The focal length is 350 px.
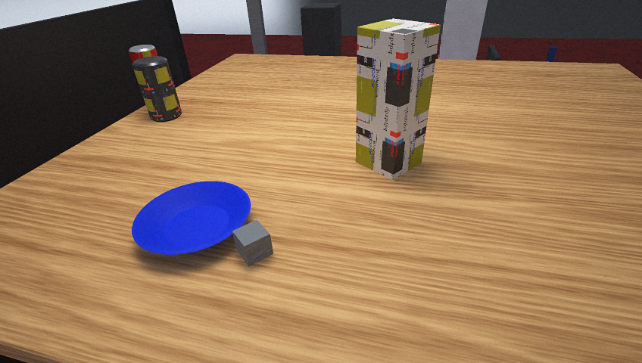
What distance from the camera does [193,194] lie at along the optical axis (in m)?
0.495

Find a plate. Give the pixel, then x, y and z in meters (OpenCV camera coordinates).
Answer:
(191,217), at (-0.174, 0.048, 0.468)

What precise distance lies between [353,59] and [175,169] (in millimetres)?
705

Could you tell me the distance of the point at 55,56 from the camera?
0.880 meters

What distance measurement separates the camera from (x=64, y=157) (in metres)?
0.632

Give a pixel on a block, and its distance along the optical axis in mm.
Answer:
(253, 242), 384 mm

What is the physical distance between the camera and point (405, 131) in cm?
49.5

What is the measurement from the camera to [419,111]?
19.63 inches

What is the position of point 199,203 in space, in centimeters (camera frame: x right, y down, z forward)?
(-17.0, 3.0, 49.1)

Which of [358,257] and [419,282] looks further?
[358,257]

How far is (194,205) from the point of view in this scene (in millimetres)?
488

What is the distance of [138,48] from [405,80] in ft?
1.934

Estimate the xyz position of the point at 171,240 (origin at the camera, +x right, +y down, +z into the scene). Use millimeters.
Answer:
(-185, 73, 433)

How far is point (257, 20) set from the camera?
178.6cm

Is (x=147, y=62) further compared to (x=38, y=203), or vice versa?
(x=147, y=62)

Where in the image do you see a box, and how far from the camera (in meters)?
(394, 93), 0.458 meters

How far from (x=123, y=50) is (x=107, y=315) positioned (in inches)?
38.77

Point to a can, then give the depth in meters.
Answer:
[157, 88], 0.704 meters

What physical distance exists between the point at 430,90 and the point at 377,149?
4.37 inches

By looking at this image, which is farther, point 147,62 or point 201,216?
point 147,62

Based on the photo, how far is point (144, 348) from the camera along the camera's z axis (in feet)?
1.051
